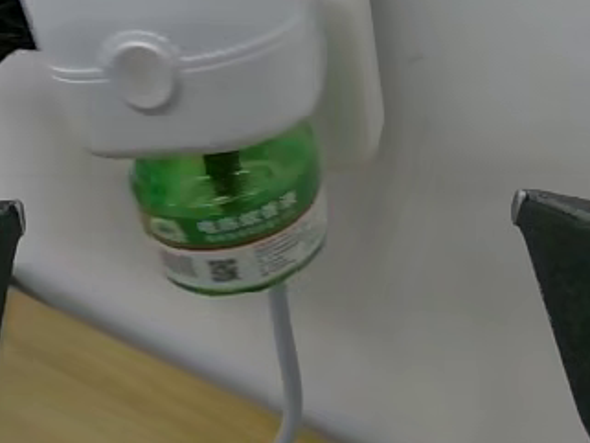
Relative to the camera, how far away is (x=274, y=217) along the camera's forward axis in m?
0.162

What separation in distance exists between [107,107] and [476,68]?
132mm

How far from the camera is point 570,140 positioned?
227 millimetres

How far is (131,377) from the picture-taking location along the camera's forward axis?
15.67 inches

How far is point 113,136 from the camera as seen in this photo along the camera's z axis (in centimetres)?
13.9

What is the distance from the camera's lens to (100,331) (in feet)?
1.390

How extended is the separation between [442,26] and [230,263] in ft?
0.351

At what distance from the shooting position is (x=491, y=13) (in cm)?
21.3

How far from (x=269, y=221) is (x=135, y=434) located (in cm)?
24.7

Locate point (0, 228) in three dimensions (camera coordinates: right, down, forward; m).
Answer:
(-0.038, 0.001, 0.090)

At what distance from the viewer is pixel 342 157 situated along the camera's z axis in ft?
0.716

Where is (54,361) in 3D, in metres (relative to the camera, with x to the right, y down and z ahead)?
(-0.139, 0.081, 0.408)

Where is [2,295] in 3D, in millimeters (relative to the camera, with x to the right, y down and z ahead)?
(-38, 10, 90)

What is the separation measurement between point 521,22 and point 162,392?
0.271 metres

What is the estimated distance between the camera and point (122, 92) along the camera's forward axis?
0.427 feet

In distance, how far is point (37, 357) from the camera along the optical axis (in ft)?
1.346
